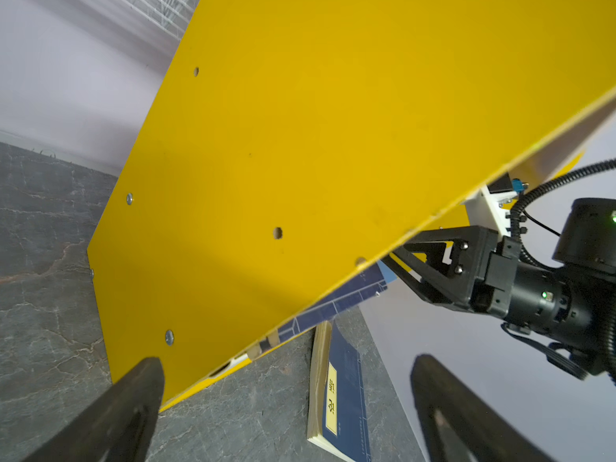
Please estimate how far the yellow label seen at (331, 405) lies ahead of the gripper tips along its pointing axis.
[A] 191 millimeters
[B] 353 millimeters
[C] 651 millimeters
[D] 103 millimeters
[A]
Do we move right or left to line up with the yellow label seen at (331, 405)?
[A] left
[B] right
[B]
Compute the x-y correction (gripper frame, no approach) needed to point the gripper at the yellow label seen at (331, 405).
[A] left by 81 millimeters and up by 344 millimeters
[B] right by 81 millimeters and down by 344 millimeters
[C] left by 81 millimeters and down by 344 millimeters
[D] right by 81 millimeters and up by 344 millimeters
[B]
